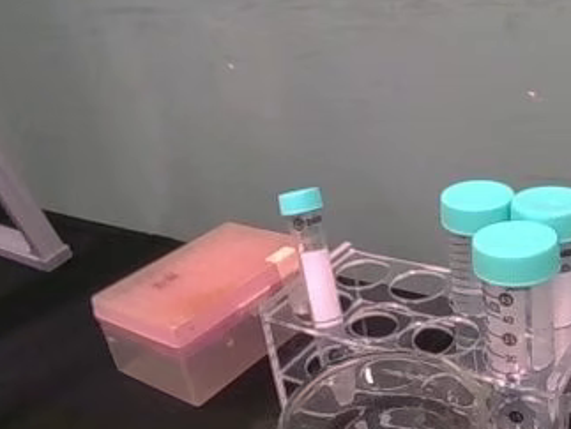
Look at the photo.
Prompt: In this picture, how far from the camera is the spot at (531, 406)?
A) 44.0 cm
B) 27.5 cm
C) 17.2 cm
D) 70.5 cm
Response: B)

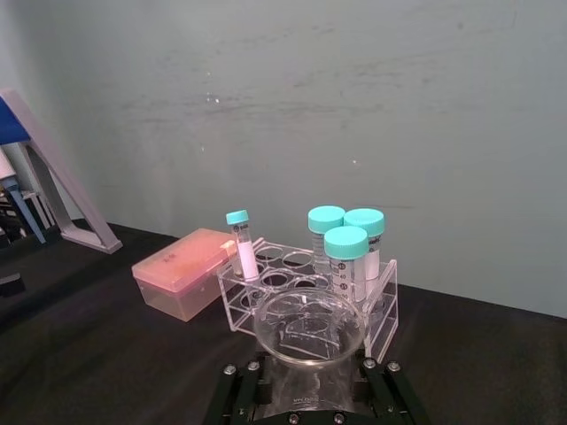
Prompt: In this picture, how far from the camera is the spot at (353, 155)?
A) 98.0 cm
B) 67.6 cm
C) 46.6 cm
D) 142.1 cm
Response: B)

